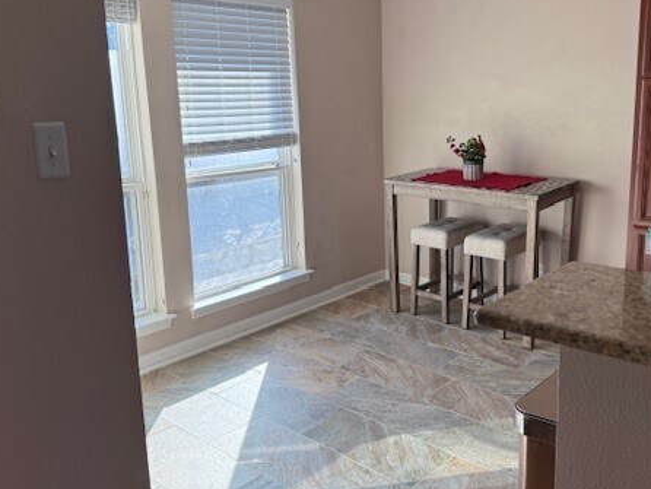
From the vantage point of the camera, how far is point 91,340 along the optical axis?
155 cm

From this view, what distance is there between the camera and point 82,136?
1468 mm

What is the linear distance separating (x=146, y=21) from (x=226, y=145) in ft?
2.58

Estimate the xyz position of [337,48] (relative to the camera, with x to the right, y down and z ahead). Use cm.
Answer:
(8, -125, 413)

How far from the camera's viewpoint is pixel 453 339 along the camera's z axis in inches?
146

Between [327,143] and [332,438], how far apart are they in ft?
6.74

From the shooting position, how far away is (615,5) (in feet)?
11.1

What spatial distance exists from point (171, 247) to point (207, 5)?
1.30 metres

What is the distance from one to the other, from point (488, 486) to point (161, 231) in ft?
6.64

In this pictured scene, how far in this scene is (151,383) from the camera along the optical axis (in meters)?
3.36

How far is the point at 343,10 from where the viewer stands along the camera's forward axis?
4120 millimetres

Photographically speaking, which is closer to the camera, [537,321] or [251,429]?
[537,321]

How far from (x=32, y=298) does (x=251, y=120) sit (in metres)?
2.47

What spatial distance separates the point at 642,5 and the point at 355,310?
2434 millimetres

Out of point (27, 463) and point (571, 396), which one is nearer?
point (571, 396)

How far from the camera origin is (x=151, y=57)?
322cm

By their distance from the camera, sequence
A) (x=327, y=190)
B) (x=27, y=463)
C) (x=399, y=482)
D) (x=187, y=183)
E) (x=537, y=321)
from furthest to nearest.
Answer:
(x=327, y=190) → (x=187, y=183) → (x=399, y=482) → (x=27, y=463) → (x=537, y=321)

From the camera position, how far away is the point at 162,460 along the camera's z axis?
8.79 ft

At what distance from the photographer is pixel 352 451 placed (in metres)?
2.66

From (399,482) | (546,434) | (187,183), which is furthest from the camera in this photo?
(187,183)

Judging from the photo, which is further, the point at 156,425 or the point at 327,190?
the point at 327,190

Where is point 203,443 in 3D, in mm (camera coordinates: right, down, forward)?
(-507, 830, 2786)

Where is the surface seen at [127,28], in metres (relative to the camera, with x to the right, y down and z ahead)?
(-0.95, -1.04, 3.16)
